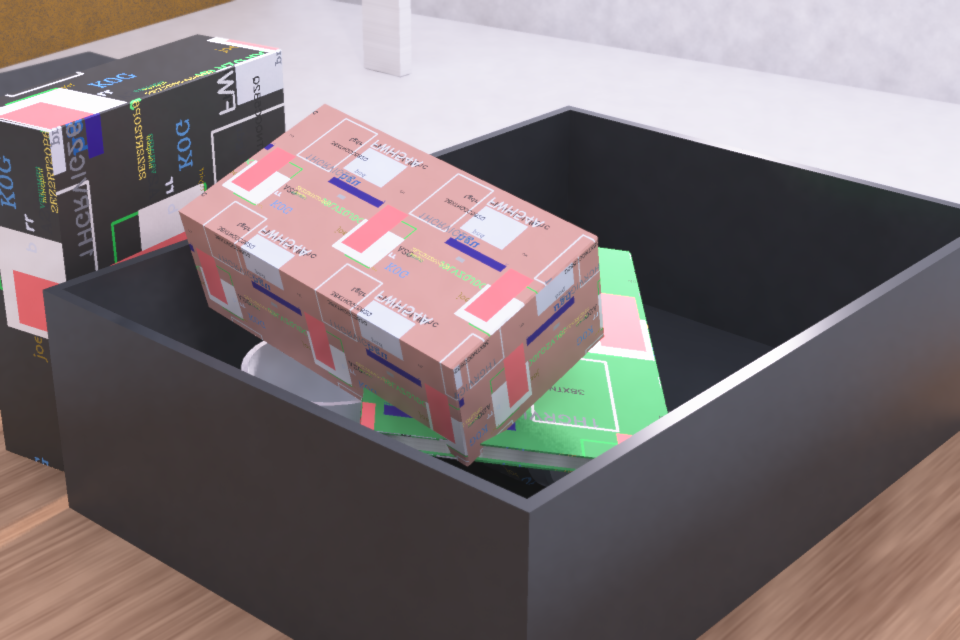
Relative to the camera, pixel (611, 107) sits at a depth of 140.2 inches.
Pixel (465, 609) is at a depth of 24.0 inches.
The estimated depth of the box at (398, 276) from the camera is 27.0 inches.
From the viewpoint of this photo, pixel (814, 425) is 28.7 inches away.
